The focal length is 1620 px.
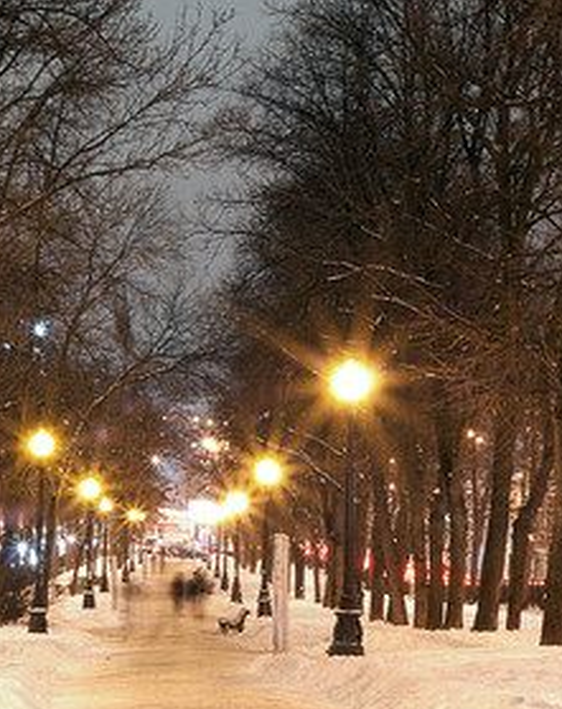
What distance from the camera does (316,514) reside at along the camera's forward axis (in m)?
70.7

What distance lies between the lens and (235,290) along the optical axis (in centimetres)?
4345

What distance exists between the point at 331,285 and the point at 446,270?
3.19 metres

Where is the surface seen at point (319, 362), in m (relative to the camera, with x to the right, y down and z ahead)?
(0.97, 0.20, 41.79)

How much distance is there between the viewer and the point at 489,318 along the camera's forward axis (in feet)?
92.3

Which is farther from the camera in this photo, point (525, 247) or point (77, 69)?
point (525, 247)

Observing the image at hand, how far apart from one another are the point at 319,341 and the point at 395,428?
272 inches

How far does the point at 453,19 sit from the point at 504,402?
9252 millimetres

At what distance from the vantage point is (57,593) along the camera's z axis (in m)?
65.1

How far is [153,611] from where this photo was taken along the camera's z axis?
6204 centimetres

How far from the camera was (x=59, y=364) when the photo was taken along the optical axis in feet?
137

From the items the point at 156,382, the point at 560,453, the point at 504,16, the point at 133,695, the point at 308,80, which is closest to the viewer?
the point at 133,695

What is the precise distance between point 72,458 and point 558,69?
25422mm

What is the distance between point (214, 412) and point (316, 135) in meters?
36.8

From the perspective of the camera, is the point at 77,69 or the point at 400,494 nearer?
the point at 77,69

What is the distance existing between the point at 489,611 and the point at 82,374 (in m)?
23.8

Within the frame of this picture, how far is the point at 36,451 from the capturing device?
113 ft

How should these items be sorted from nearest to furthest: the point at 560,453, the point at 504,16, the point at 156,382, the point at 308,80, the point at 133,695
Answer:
the point at 133,695, the point at 560,453, the point at 504,16, the point at 308,80, the point at 156,382

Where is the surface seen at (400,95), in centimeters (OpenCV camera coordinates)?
(251, -547, 3500)

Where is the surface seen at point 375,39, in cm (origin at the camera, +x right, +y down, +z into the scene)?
(196, -663, 3488)

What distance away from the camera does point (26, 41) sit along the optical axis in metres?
24.6

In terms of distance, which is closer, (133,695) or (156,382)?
(133,695)

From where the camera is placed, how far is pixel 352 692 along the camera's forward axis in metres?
22.1
